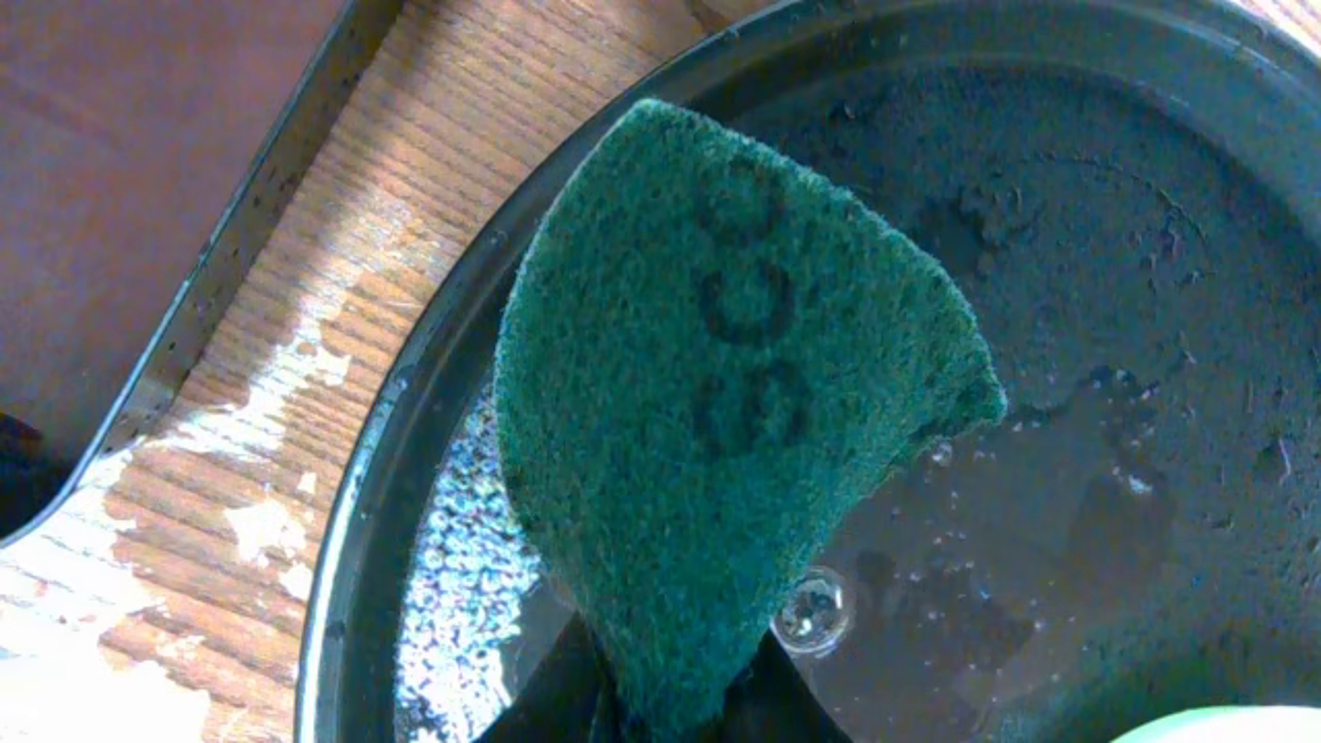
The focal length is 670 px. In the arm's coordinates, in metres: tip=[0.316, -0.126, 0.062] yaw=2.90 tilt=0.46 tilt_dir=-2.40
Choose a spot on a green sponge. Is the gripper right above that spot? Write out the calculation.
Green sponge: at (721, 393)
Spot straight below the gripper: (658, 609)
Error right in the picture ≈ 0.000 m
Error up in the picture ≈ 0.034 m
Picture right, in the arm's axes = (cos(yaw), sin(yaw)) = (cos(2.90), sin(2.90)) = (-0.971, 0.239)
Picture up, in the arm's axes = (-sin(yaw), cos(yaw)) = (-0.239, -0.971)
Move = error right × picture right + error up × picture up = 0.000 × (-0.971, 0.239) + 0.034 × (-0.239, -0.971) = (-0.008, -0.033) m
New position = tip + move = (0.316, -0.126) + (-0.008, -0.033) = (0.308, -0.159) m
Distance to move = √((-0.008)² + (-0.033)²) = 0.034 m
Lined up (within 0.02 m)? 0.034 ≥ 0.02, so no
